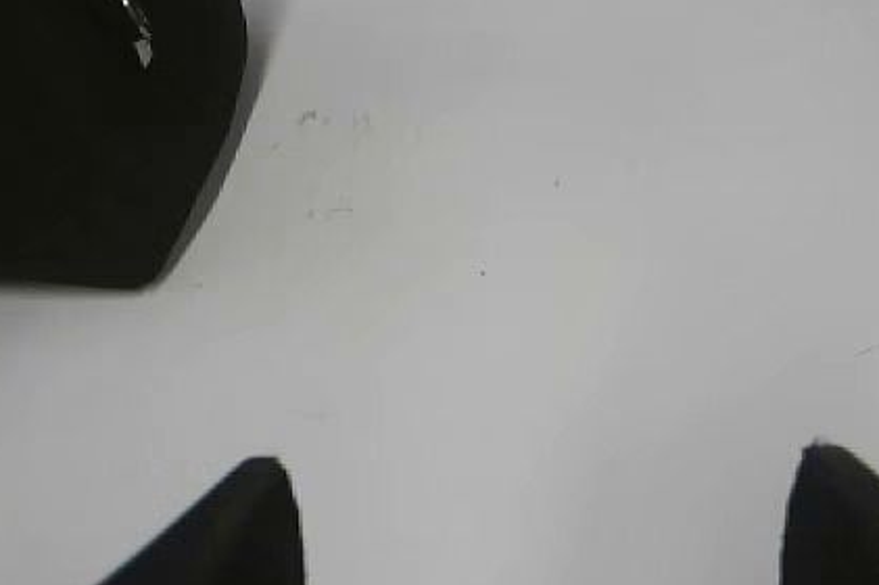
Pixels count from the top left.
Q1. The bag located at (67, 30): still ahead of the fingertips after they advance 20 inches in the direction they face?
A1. nope

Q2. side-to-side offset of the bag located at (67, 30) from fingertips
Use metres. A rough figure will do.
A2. 0.15 metres to the left

